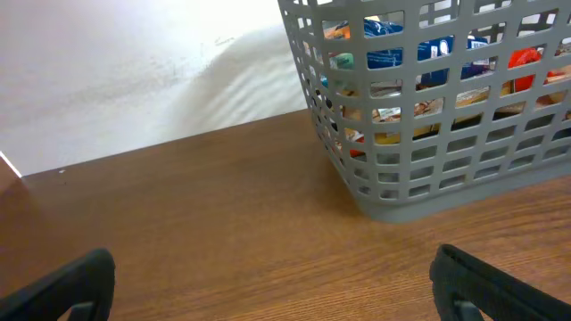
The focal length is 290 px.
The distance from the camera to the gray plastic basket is 0.215 metres.
